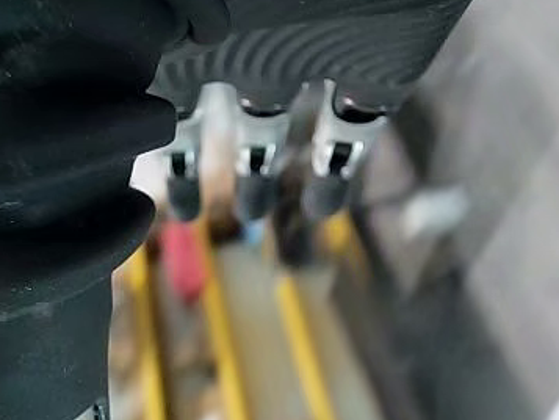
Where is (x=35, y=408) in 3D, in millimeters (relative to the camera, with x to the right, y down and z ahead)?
(-41, 34, 71)

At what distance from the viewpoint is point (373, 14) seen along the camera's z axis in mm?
95

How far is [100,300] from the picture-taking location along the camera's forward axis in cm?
7.8

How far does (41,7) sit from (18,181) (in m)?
0.019

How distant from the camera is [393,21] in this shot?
0.324 feet

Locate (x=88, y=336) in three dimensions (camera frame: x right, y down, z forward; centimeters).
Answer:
(-3.3, 2.2, 7.6)

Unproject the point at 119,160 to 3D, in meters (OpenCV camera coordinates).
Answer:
(-0.022, -0.007, 0.064)

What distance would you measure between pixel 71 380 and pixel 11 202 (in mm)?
36

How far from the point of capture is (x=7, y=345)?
6.5cm

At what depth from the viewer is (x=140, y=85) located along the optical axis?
2.68 inches

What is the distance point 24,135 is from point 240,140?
0.380ft

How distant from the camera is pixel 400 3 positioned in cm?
9.4

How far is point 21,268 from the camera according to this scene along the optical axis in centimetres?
5.8

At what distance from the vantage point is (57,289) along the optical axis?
61 mm

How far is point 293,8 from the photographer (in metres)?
0.085
